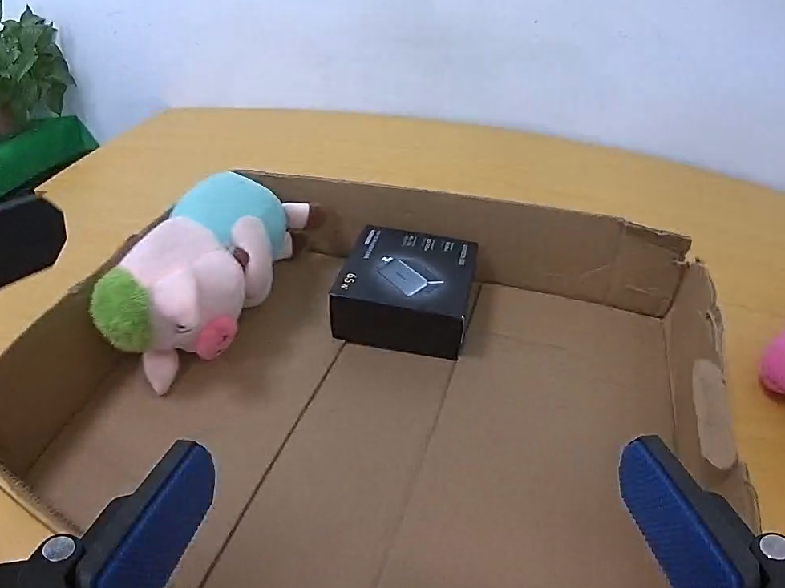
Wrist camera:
<question>width of the black box at 406,291? Round it. Use a full sentence.</question>
<answer>The black box at 406,291 is roughly 10 cm across.</answer>
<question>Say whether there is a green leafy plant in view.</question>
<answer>Yes, there is a green leafy plant at the upper left.</answer>
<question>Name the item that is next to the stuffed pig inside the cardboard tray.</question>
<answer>A black box</answer>
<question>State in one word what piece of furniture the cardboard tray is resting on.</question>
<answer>Table</answer>
